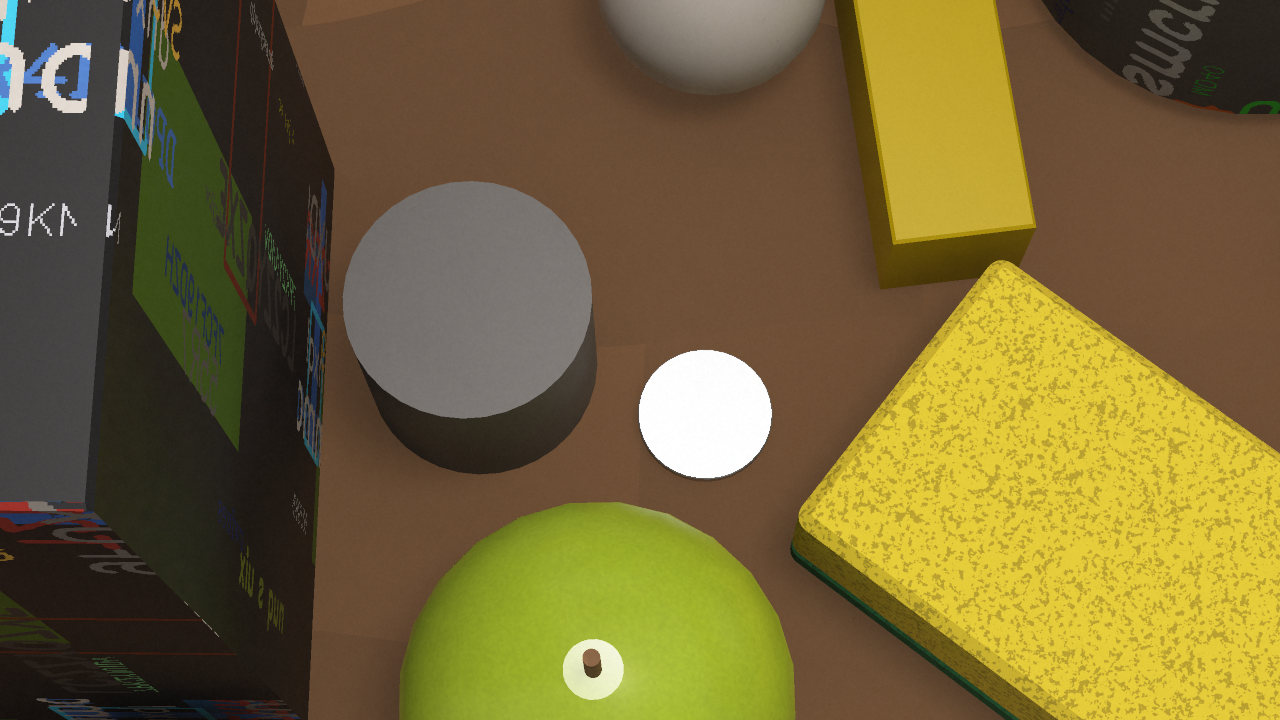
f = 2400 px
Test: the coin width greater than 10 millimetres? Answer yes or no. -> yes
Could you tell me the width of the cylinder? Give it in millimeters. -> 38
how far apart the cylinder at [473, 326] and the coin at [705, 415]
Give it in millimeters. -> 51
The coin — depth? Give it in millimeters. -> 407
